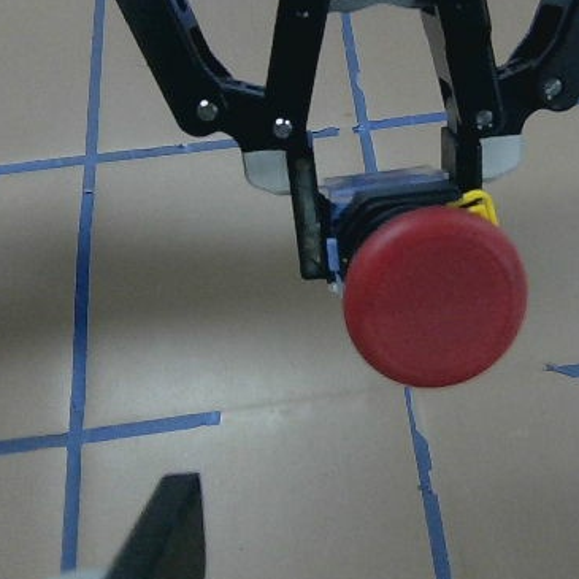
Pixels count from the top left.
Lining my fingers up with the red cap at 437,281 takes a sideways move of 5 millimeters to the right.
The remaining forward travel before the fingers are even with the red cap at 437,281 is 26 millimeters.
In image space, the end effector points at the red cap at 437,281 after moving up.
